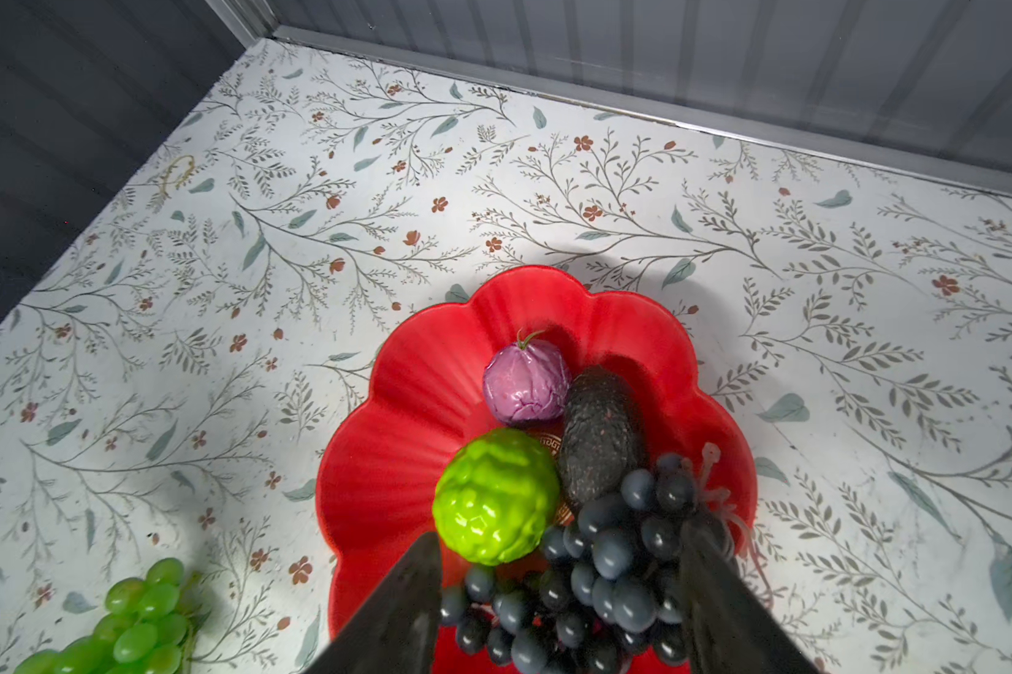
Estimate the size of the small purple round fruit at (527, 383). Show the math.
Physical span ~ 5.5 cm
Edge pixels: (485, 400), (568, 367)
Span in the image = sqrt((568 - 485)**2 + (400 - 367)**2) = 89 px
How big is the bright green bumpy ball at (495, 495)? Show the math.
Physical span ~ 6.3 cm
Edge pixels: (447, 466), (547, 527)
Span in the image = sqrt((547 - 447)**2 + (527 - 466)**2) = 117 px
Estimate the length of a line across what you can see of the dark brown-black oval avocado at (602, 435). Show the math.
Physical span ~ 4.8 cm
Edge pixels: (561, 443), (642, 428)
Span in the image = sqrt((642 - 561)**2 + (443 - 428)**2) = 82 px
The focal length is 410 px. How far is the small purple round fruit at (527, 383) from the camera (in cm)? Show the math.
Distance from the camera = focal length * physical span / span in the image = 410 * 5.5 / 89 = 25.3 cm
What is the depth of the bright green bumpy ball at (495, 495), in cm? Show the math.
Distance from the camera = focal length * physical span / span in the image = 410 * 6.3 / 117 = 22.1 cm
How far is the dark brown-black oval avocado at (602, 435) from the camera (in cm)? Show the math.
Distance from the camera = focal length * physical span / span in the image = 410 * 4.8 / 82 = 24.0 cm
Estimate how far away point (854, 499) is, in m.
0.25
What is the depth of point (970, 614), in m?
0.22
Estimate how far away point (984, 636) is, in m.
0.22
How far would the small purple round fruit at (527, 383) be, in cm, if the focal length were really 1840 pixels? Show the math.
Distance from the camera = focal length * physical span / span in the image = 1840 * 5.5 / 89 = 113.7 cm
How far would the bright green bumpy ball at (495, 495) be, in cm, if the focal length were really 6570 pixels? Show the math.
Distance from the camera = focal length * physical span / span in the image = 6570 * 6.3 / 117 = 353.8 cm
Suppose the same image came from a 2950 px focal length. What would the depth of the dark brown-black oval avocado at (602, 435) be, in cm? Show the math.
Distance from the camera = focal length * physical span / span in the image = 2950 * 4.8 / 82 = 172.7 cm
